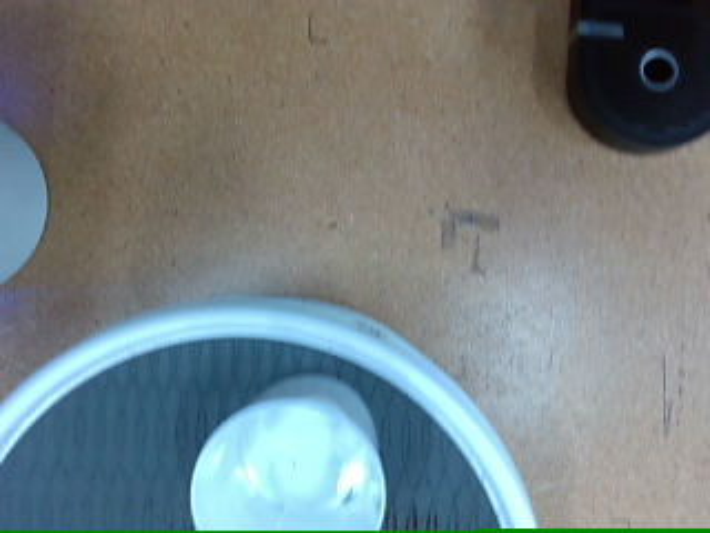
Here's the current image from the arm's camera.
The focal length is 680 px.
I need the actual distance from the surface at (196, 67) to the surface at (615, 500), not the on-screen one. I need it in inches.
About 17.8in apart.

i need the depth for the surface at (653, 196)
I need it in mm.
Depth: 516mm.

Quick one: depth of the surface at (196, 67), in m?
About 0.522m.

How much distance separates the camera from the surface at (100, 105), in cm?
About 52.1cm from the camera.

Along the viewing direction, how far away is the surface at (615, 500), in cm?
Around 50.3cm.

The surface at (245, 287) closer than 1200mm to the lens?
Yes.

